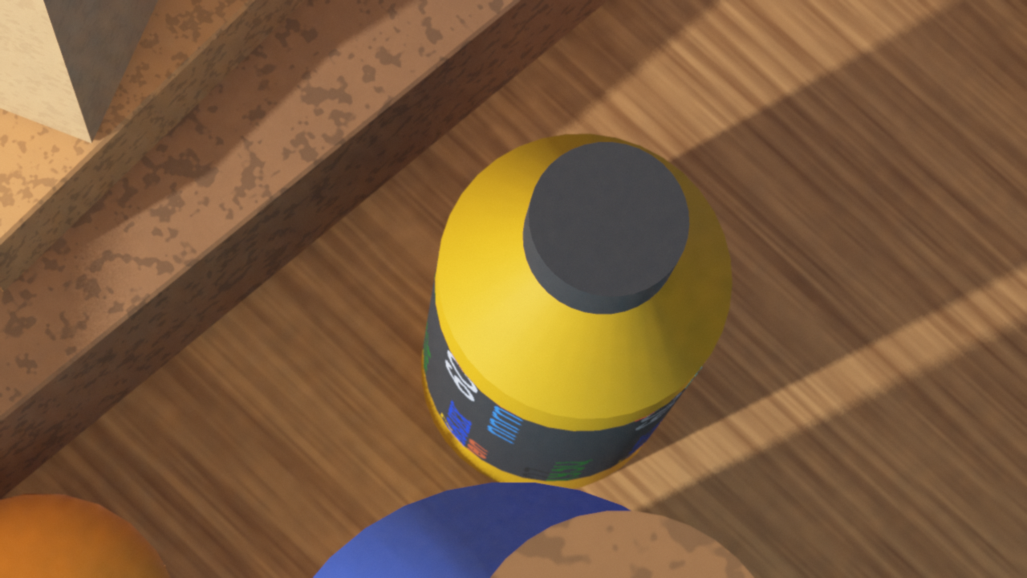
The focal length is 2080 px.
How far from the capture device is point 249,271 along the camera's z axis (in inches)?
19.07

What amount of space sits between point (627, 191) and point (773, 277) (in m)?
0.135

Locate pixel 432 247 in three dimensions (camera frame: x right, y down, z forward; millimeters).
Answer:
(-20, -10, 510)

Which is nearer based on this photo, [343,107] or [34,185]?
[34,185]

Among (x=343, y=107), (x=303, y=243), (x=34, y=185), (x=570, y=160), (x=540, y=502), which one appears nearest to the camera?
(x=540, y=502)

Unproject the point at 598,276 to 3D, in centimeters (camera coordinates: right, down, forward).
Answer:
(1.6, -0.2, 38.3)

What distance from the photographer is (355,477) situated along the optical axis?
0.493 meters

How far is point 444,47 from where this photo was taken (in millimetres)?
463

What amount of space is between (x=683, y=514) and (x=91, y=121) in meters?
0.173

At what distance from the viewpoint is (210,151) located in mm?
452

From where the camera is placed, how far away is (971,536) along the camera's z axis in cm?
50.2

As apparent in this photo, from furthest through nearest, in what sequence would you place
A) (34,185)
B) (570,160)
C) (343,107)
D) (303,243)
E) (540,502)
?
(303,243) > (343,107) > (34,185) > (570,160) > (540,502)

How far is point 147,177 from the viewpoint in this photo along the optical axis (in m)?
0.449

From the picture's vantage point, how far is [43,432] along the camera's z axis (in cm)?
46.5

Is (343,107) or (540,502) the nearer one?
(540,502)

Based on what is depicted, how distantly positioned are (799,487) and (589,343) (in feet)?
0.394

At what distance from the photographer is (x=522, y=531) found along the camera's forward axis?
27.9 centimetres

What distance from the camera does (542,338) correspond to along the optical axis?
0.403 m

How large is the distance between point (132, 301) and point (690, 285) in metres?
0.120

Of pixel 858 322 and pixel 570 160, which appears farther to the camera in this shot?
pixel 858 322

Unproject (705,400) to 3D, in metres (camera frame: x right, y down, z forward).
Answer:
(0.047, 0.027, 0.505)

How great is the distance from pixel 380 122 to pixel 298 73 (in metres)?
0.021

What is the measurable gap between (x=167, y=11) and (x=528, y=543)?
0.266 m
